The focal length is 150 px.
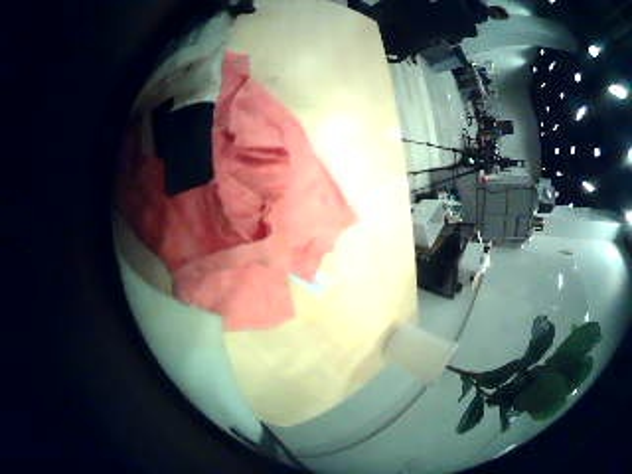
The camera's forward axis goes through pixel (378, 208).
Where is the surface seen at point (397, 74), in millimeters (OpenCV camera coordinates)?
(245, -1753, 1494)

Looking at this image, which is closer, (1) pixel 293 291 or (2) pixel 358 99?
(1) pixel 293 291

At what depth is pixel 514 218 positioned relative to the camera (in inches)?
55.39

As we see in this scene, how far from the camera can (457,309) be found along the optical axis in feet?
3.276

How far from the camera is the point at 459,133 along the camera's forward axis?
3.392m

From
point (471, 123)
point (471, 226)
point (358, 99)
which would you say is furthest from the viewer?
point (471, 123)

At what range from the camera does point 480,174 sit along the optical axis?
5.299 feet

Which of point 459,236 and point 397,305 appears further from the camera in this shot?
point 459,236

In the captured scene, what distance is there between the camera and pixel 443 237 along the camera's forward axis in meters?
1.395

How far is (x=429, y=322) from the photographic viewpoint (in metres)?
0.948

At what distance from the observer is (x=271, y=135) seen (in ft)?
0.458

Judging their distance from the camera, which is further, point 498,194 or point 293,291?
point 498,194

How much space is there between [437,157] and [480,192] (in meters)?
1.018

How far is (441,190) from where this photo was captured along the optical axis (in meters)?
1.725

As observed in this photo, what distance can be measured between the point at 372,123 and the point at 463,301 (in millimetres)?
1465

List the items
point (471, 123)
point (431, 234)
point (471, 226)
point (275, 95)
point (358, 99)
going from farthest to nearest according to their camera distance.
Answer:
point (471, 123)
point (471, 226)
point (431, 234)
point (358, 99)
point (275, 95)

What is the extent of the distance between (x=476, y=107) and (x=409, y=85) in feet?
14.657

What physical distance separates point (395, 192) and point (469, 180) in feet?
5.718

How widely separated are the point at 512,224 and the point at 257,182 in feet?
7.299

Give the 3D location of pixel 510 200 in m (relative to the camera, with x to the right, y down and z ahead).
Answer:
(1.572, -0.098, 1.400)

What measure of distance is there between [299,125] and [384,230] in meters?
0.271

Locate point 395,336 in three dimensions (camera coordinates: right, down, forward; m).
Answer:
(0.056, 0.426, 0.393)

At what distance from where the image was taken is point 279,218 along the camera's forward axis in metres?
0.162
